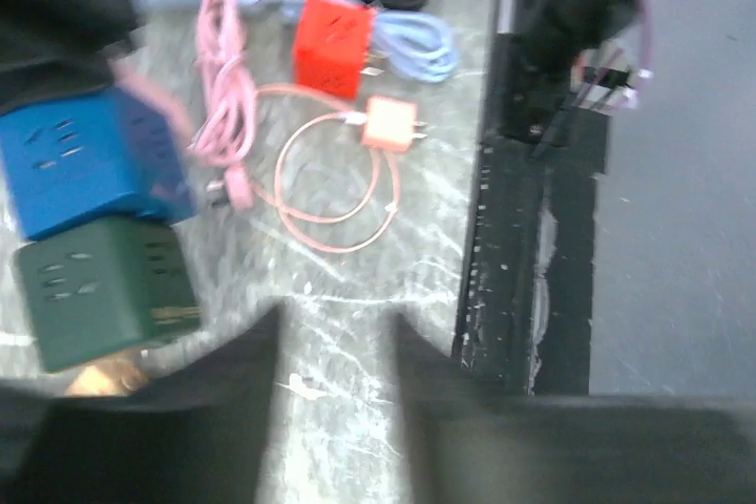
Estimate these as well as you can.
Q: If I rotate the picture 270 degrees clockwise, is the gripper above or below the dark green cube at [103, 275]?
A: above
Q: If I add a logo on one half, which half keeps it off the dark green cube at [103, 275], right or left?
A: right
